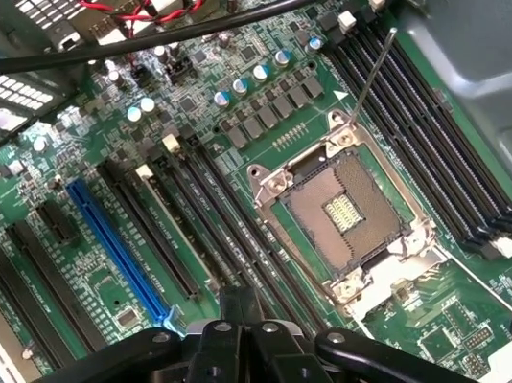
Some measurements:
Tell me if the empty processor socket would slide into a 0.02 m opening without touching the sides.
no
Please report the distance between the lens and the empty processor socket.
The z-distance from the camera to the empty processor socket is 0.214 m.
